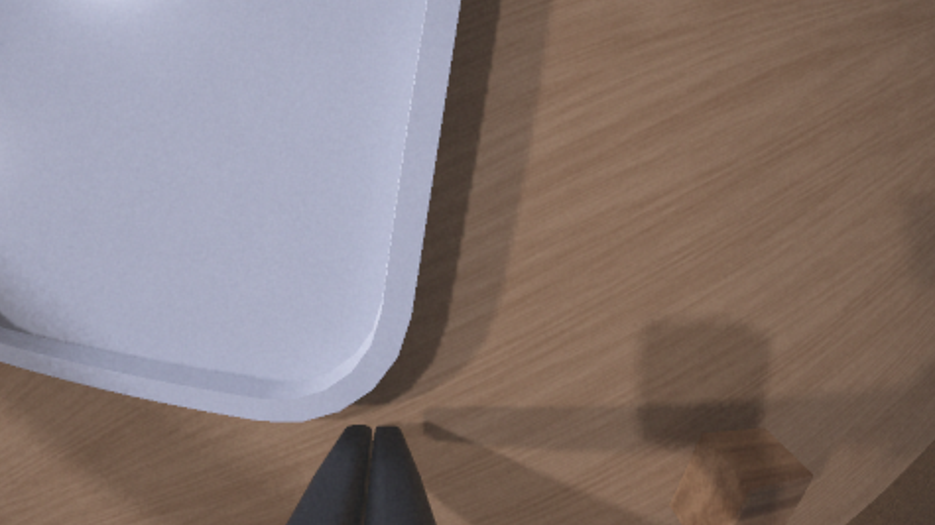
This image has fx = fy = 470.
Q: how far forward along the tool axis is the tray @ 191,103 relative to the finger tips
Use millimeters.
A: 5
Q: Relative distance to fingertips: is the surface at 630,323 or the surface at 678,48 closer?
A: surface at 630,323
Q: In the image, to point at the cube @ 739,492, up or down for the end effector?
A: down
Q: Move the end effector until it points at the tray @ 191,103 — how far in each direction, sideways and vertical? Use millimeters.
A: left 40; up 83
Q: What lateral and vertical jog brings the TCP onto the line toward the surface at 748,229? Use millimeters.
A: right 106; up 54
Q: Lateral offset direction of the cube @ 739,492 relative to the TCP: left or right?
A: right
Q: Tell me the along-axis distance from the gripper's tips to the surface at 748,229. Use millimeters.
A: 13
